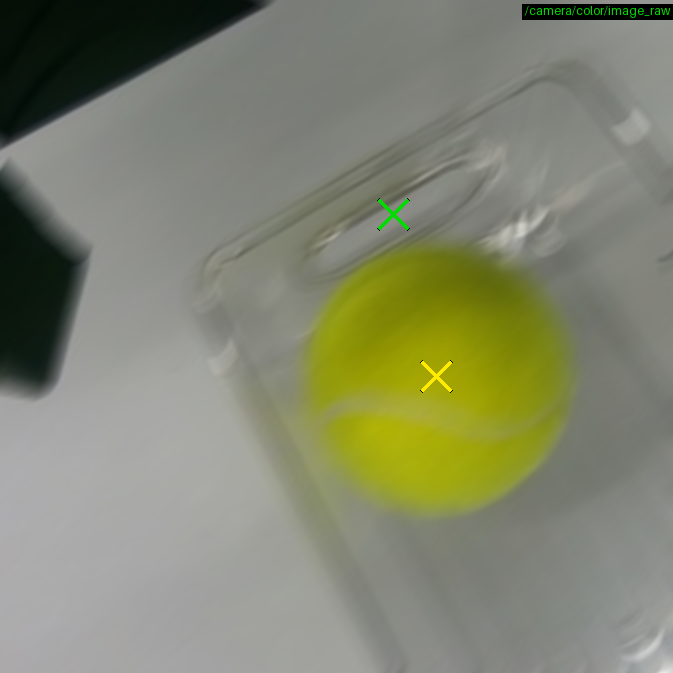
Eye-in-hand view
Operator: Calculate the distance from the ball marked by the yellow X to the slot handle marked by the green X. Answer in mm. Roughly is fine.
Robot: I'd say 97 mm.
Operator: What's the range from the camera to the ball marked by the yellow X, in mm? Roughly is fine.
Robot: It's about 127 mm away.
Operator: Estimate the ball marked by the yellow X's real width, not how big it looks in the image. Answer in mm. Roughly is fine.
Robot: Just about 60 mm.
